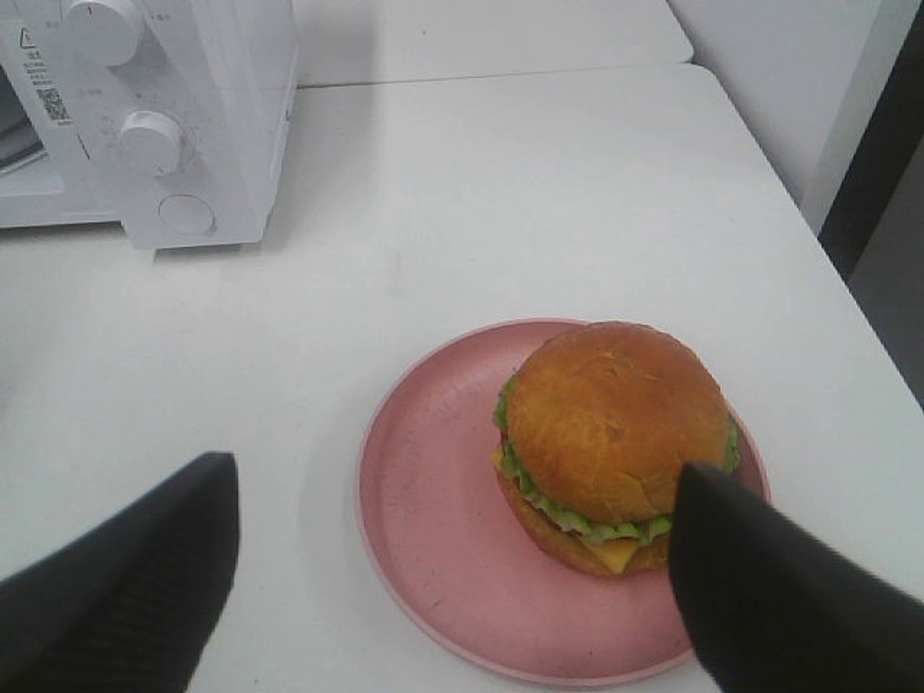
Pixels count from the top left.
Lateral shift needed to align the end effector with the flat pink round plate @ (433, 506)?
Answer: 0.4 inches left
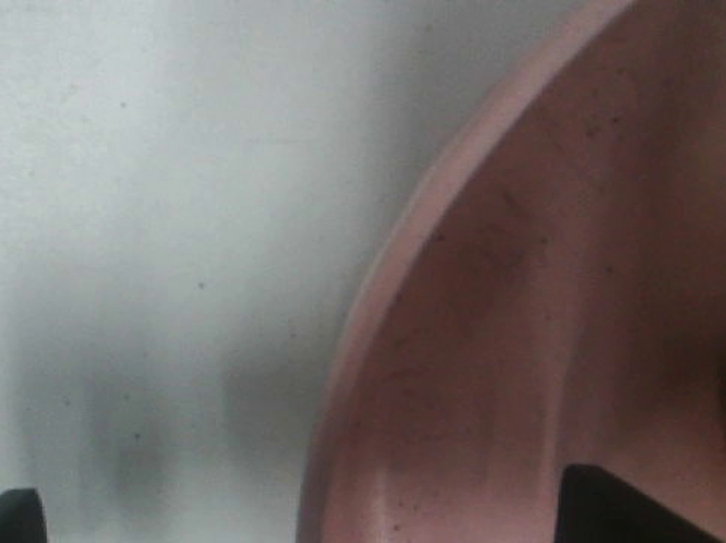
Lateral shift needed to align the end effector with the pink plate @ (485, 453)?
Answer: 1.3 inches right
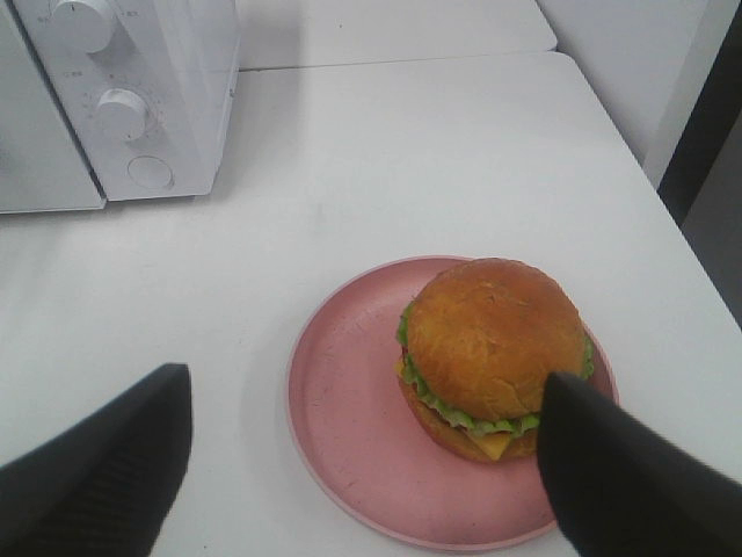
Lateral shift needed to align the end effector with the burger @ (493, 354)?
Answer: 2.7 inches right
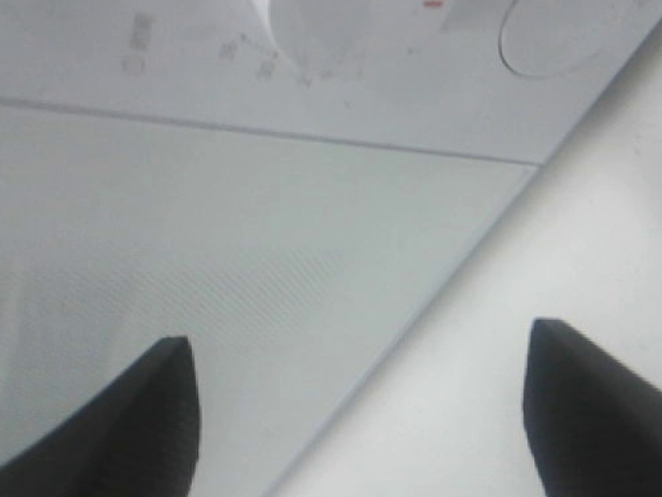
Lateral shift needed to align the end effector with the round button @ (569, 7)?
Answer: 2.0 inches right
